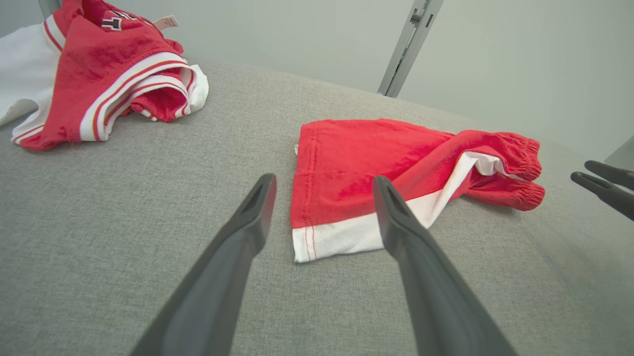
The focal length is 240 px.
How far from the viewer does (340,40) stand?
72.9 centimetres

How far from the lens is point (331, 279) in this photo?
184mm

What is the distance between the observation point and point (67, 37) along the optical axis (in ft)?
0.718

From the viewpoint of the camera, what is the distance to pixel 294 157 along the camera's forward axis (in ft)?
0.859

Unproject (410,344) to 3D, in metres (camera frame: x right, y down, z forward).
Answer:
(0.069, 0.126, 0.170)

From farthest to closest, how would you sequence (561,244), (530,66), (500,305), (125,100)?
(530,66)
(561,244)
(125,100)
(500,305)

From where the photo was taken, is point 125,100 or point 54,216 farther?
point 125,100

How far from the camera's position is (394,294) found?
0.615ft

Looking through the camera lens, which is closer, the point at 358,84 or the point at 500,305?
the point at 500,305

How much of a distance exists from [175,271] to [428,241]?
0.168 m

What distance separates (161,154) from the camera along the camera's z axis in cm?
22.6

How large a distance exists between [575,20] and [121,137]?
112.9 centimetres

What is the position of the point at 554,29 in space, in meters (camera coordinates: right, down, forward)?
(0.715, -0.425, 0.677)

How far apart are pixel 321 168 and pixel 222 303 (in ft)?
0.548

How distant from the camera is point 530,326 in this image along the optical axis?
7.67 inches

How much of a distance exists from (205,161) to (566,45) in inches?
42.40

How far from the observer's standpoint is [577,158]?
494 millimetres

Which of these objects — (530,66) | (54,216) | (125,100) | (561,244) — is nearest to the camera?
(54,216)

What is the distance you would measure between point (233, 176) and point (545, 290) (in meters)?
0.317

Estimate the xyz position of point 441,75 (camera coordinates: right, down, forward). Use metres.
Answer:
(0.417, -0.315, 0.790)

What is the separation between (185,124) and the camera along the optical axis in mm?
263

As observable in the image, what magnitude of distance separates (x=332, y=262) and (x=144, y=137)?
8.59 inches

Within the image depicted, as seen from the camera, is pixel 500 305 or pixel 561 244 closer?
pixel 500 305
